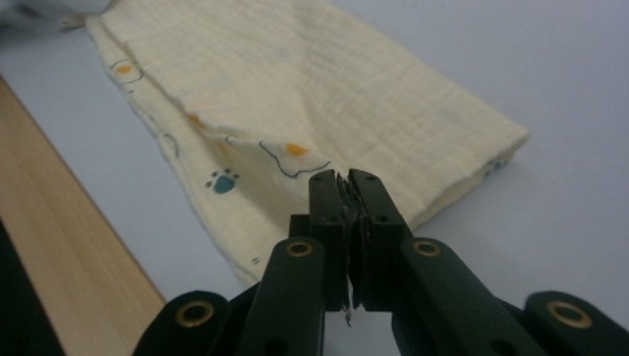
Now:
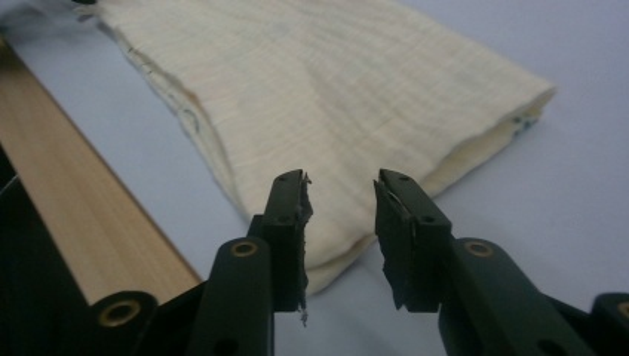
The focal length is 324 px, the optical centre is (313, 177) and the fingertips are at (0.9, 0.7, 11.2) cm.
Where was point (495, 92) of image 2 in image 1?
[479, 132]
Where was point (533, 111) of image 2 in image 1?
[506, 155]
